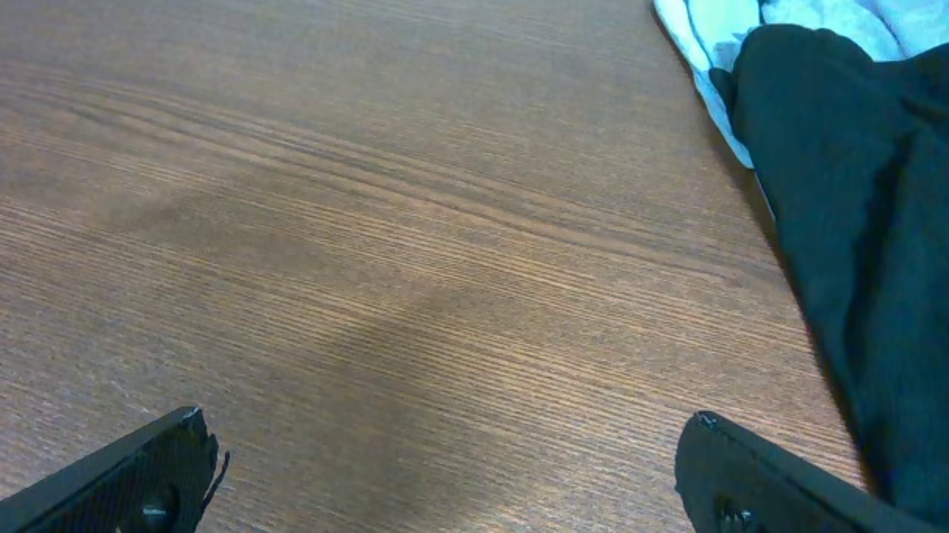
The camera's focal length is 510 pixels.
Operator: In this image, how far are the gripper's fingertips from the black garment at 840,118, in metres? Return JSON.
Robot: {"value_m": 0.309}
